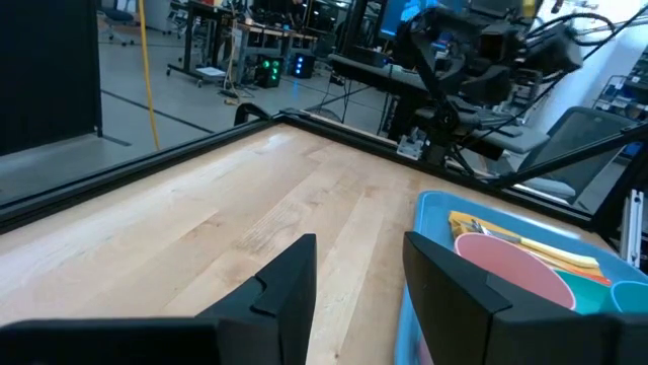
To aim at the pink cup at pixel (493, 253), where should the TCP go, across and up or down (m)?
0.129 right / 0.091 down
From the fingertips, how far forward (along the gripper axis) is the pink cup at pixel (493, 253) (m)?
0.141
